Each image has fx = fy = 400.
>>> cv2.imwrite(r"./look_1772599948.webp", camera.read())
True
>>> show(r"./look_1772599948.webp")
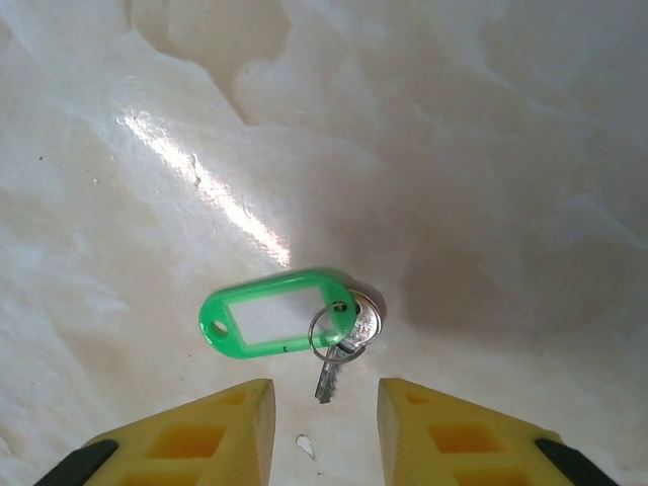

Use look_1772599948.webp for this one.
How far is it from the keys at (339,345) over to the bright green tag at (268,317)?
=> 0.022 meters
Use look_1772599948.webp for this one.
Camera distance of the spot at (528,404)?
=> 0.110 meters
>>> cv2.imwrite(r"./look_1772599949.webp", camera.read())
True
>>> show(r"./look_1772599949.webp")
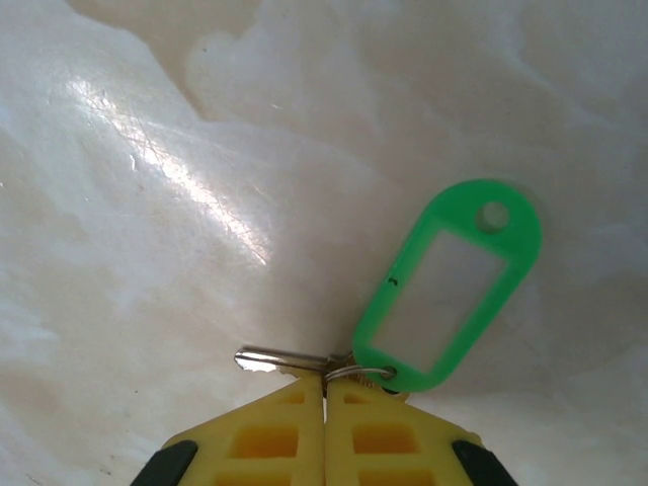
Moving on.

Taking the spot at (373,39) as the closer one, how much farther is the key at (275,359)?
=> 0.032 meters
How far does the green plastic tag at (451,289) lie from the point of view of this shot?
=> 0.080 meters
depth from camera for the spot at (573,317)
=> 0.081 meters
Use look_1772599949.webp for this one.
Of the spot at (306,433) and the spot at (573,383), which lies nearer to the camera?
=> the spot at (306,433)
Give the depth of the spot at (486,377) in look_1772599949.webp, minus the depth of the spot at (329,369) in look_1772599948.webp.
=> -0.029 meters
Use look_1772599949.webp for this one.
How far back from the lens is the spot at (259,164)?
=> 0.074 meters
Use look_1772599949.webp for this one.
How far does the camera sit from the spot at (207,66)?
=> 0.068 meters
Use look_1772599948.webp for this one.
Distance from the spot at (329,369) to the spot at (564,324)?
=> 0.064 meters
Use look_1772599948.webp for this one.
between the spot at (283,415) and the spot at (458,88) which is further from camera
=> the spot at (283,415)
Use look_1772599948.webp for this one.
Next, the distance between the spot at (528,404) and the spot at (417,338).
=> 0.037 meters
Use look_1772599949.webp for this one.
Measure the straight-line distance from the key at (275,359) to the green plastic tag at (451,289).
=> 0.044 meters
